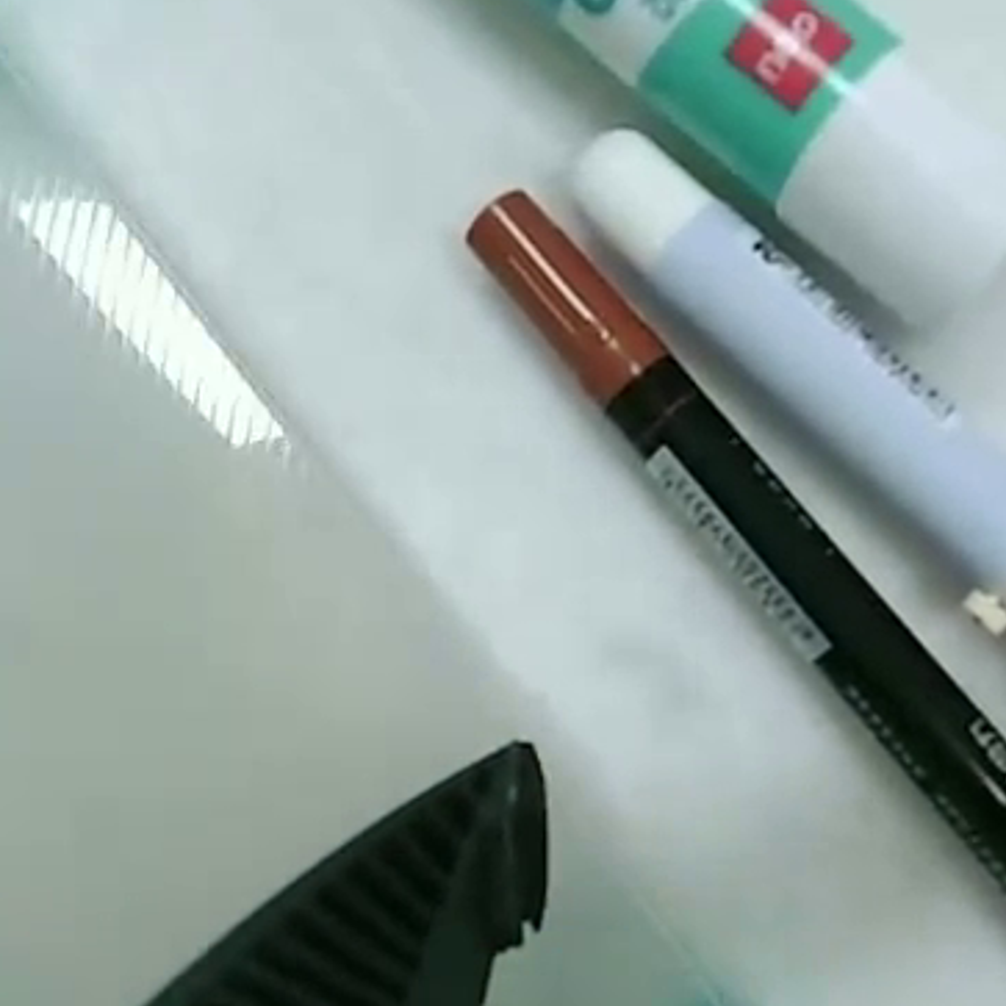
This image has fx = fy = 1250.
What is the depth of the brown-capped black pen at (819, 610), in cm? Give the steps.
Actual size ≈ 1.1 cm
Edge pixels: (787, 639), (860, 576)
Apparent size = sqrt((860 - 787)^2 + (639 - 576)^2) = 96 px
Distance from the camera = focal length * actual size / apparent size = 1250 * 1.1 / 96 = 14.3 cm
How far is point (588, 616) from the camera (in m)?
0.15
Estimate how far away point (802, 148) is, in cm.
13.6
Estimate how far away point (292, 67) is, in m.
0.15
